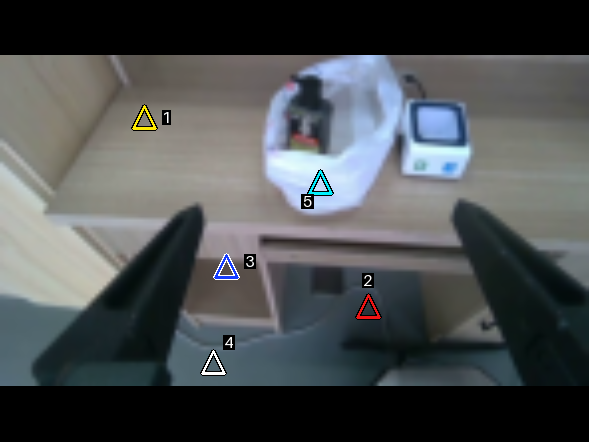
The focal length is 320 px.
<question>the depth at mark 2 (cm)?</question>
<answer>112.9</answer>
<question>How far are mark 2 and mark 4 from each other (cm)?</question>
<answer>55.3</answer>
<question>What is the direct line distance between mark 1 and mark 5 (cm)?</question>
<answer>39.5</answer>
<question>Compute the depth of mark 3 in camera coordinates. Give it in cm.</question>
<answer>108.5</answer>
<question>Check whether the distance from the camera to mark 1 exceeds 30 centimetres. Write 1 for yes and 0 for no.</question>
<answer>1</answer>
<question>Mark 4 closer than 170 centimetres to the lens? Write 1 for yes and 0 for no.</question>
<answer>1</answer>
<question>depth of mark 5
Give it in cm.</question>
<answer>44.3</answer>
